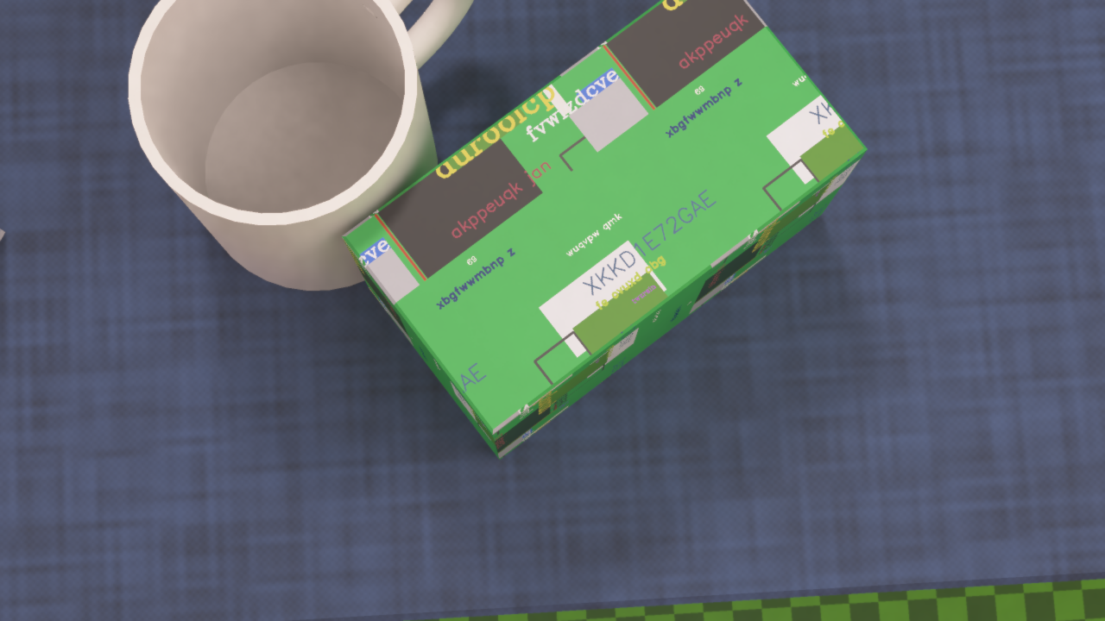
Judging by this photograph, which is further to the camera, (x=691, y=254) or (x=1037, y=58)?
(x=1037, y=58)

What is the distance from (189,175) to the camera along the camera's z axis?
1.712ft

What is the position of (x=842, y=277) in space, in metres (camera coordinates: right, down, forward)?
(0.086, -0.010, 0.553)

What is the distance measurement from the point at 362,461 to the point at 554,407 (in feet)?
0.212

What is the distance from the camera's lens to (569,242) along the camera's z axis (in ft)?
1.549

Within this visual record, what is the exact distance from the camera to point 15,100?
56.0cm

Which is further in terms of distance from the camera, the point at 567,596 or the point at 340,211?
the point at 567,596

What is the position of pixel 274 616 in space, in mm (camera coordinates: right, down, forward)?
(-79, 88, 536)

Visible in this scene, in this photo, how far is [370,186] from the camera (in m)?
0.460

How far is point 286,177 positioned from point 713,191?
0.469ft

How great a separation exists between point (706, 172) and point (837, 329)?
96 millimetres

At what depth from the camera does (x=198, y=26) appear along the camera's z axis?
49.2cm

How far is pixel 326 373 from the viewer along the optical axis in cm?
54.7

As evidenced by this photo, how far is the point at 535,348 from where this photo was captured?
0.468 meters

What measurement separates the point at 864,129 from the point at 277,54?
0.175 metres

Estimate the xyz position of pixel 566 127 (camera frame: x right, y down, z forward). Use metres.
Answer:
(0.004, -0.047, 0.477)

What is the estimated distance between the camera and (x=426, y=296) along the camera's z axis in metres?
0.470

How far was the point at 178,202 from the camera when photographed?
55.5cm

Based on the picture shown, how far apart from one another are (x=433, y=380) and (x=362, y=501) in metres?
0.041

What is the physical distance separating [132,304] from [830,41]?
0.223 m
